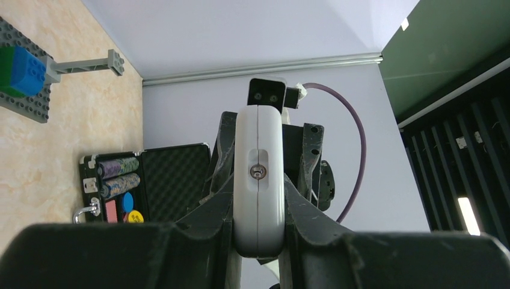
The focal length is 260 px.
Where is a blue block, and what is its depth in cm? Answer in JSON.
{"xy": [29, 68], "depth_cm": 36.4}
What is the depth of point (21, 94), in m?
0.37
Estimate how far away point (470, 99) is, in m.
1.83
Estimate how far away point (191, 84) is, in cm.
101.5
